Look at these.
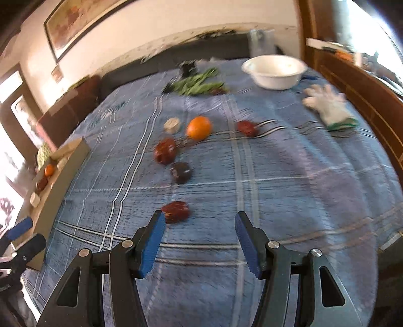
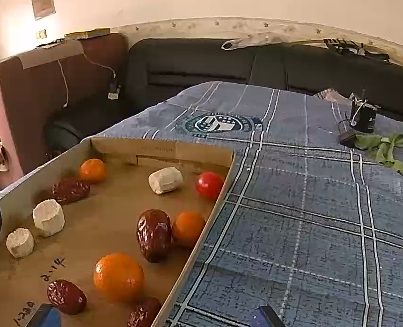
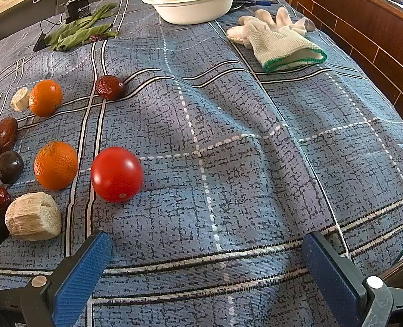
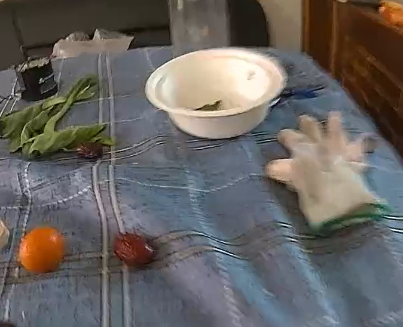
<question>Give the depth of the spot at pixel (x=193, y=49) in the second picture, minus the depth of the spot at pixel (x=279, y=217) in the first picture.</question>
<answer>140.7 centimetres</answer>
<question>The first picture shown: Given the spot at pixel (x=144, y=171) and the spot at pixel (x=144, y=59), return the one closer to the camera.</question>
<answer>the spot at pixel (x=144, y=171)</answer>
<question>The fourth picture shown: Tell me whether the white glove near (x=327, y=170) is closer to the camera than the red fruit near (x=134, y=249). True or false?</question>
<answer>false</answer>
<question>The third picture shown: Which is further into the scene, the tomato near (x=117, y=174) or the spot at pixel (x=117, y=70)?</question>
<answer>the spot at pixel (x=117, y=70)</answer>
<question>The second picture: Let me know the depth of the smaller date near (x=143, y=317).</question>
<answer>15.1 centimetres</answer>
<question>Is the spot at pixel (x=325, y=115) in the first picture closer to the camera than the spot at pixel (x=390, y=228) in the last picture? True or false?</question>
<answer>true</answer>
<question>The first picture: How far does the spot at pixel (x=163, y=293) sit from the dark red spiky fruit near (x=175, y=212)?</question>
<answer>8.1 centimetres</answer>
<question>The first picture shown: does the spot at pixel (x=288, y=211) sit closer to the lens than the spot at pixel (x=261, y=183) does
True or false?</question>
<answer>true</answer>
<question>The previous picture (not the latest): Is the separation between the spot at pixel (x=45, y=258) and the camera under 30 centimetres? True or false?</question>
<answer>true</answer>
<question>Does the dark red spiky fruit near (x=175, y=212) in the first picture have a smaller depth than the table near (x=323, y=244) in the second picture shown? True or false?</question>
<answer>true</answer>
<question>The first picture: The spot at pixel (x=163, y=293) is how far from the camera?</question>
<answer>10.3 centimetres</answer>
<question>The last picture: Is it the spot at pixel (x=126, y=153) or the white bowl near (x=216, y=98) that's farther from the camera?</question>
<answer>the white bowl near (x=216, y=98)</answer>
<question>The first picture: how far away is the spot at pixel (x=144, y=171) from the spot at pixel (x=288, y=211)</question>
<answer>18.4 centimetres</answer>
